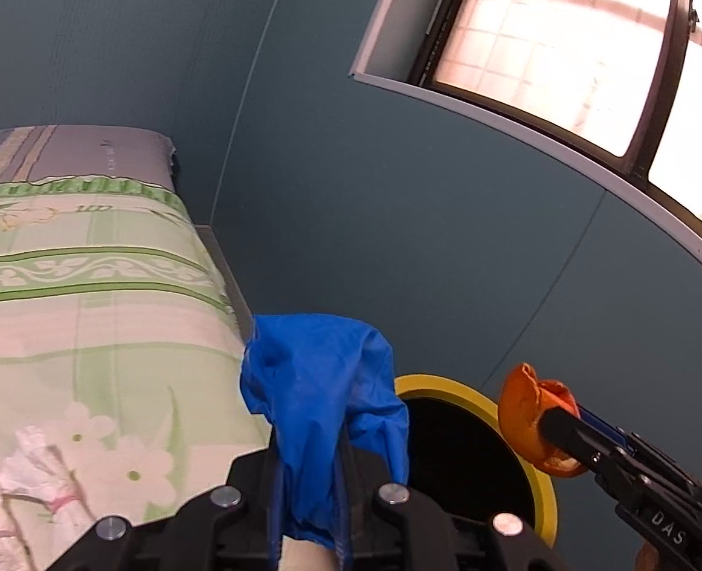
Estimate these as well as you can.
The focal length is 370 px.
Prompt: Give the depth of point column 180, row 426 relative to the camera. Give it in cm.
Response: The camera is 27.6 cm from point column 180, row 426.

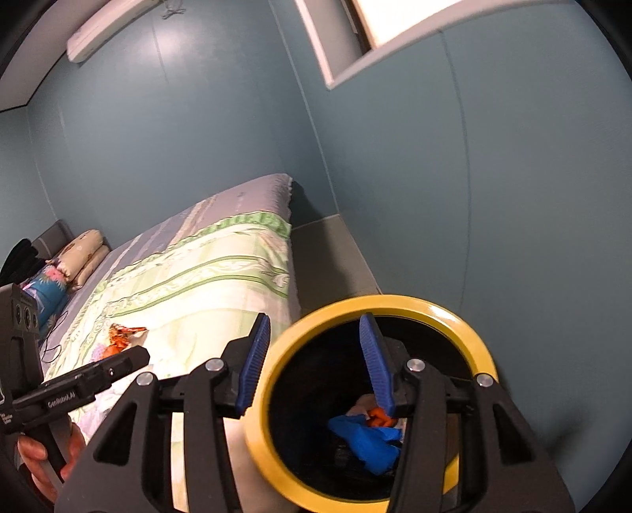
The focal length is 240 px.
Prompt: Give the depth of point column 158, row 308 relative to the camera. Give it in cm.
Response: The camera is 51.8 cm from point column 158, row 308.

